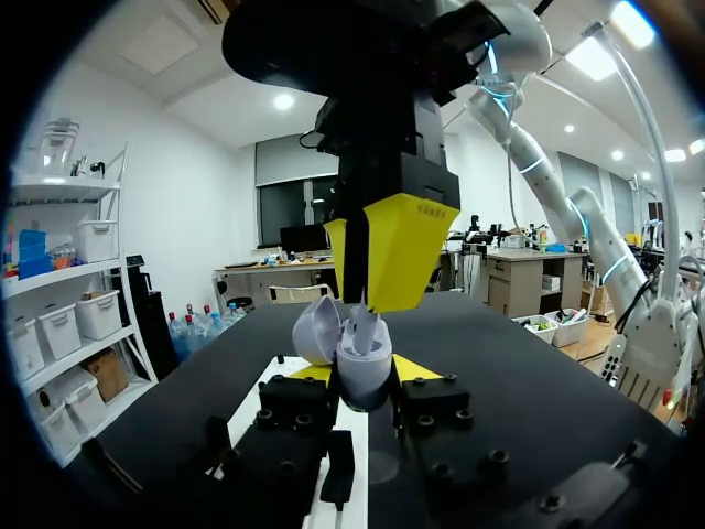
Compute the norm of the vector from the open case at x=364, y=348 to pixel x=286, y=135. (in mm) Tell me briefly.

Measured in 3D, the distance from the open case at x=364, y=348 to pixel x=286, y=135 is 3444mm.

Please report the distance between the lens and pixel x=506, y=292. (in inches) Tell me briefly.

The range from the camera to pixel x=506, y=292 is 63.2in.

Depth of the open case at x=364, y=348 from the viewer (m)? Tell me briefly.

The distance from the camera to the open case at x=364, y=348 is 0.089m.

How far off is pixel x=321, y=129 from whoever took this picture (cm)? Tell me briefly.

In this image, the depth of pixel x=321, y=129 is roughly 11.3cm.

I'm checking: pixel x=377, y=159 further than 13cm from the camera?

no

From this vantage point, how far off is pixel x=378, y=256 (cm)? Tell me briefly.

The estimated depth of pixel x=378, y=256 from the camera is 7.0cm.

